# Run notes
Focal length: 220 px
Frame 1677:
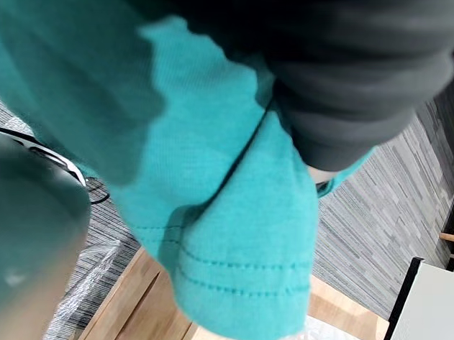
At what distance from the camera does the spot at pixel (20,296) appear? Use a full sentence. Relative to the camera, the spot at pixel (20,296) sits at a depth of 10.2 centimeters.
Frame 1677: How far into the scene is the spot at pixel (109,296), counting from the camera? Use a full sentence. The picture puts the spot at pixel (109,296) at a depth of 58.9 centimeters.
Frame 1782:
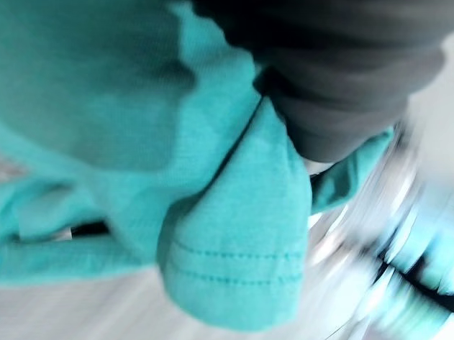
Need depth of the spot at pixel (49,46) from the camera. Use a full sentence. The camera sees the spot at pixel (49,46) at a depth of 6.4 centimeters.
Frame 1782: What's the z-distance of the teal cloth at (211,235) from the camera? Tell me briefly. The teal cloth at (211,235) sits 7.4 centimeters from the camera.
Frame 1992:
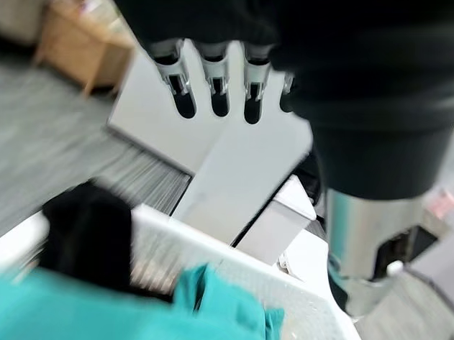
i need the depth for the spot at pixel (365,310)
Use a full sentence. The distance between the camera and the spot at pixel (365,310) comes out to 11.5 centimeters.
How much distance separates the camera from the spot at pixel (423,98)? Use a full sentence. Along the camera's viewing axis, the spot at pixel (423,98) is 6.0 centimeters out.
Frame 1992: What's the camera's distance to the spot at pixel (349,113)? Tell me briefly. The depth of the spot at pixel (349,113) is 6.9 centimeters.
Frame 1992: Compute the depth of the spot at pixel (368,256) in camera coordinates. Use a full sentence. From where the picture was taken, the spot at pixel (368,256) is about 9.6 centimeters away.
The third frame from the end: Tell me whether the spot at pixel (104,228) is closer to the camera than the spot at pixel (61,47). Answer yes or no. No
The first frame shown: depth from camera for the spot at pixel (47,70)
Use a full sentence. The distance between the camera and the spot at pixel (47,70) comes out to 7.9 centimeters.
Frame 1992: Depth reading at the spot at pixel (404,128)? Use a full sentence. The spot at pixel (404,128) is at a depth of 6.6 centimeters.
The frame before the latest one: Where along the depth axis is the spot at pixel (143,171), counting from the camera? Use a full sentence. The spot at pixel (143,171) lies at roughly 7.4 centimeters from the camera.
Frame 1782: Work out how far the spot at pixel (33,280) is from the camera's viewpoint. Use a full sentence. The spot at pixel (33,280) is at a depth of 10.3 centimeters.
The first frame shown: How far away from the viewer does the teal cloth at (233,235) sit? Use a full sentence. The camera sees the teal cloth at (233,235) at a depth of 6.7 centimeters.
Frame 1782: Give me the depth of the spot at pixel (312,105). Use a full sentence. Seen from the camera, the spot at pixel (312,105) lies at a depth of 7.3 centimeters.
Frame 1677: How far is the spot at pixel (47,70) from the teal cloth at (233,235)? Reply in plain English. Straight-line distance, the spot at pixel (47,70) to the teal cloth at (233,235): 8.6 centimeters.
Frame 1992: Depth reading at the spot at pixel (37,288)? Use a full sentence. Relative to the camera, the spot at pixel (37,288) sits at a depth of 15.7 centimeters.
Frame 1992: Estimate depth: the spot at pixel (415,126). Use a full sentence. In camera coordinates, the spot at pixel (415,126) has a depth of 6.5 centimeters.
